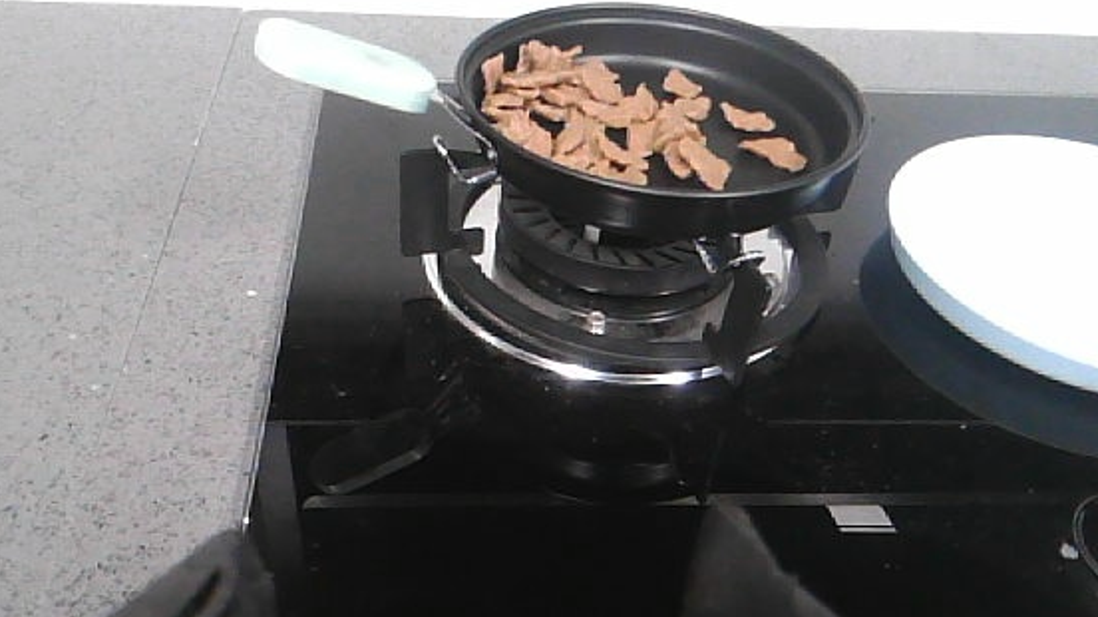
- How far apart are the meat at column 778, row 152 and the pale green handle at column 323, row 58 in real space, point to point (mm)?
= 191
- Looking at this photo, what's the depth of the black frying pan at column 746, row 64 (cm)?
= 44.0
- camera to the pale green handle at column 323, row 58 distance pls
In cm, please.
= 33.1
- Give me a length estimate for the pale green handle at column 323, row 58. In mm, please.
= 63
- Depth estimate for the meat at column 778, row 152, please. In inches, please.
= 16.0
